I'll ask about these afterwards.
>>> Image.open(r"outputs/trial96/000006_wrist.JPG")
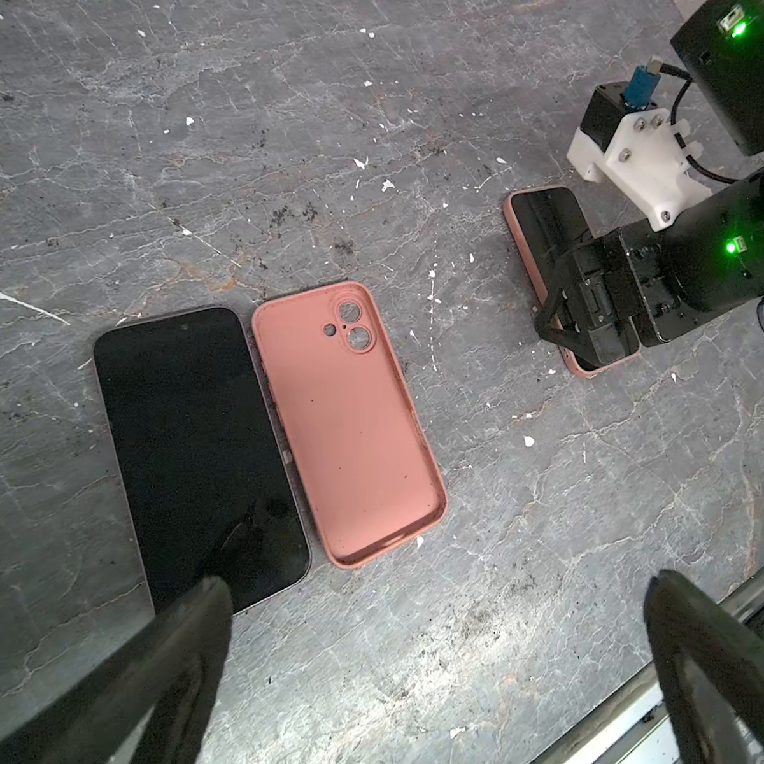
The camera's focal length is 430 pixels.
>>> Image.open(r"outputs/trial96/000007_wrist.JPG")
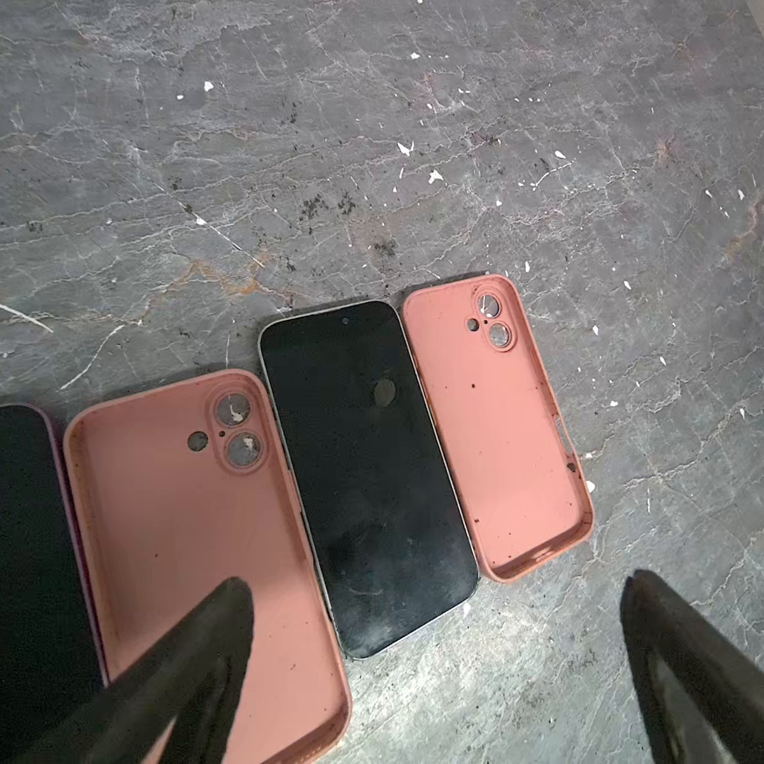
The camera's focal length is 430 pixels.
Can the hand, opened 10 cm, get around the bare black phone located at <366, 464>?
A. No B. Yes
B
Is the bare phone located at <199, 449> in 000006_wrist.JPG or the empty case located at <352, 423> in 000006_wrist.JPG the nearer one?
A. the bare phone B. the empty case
A
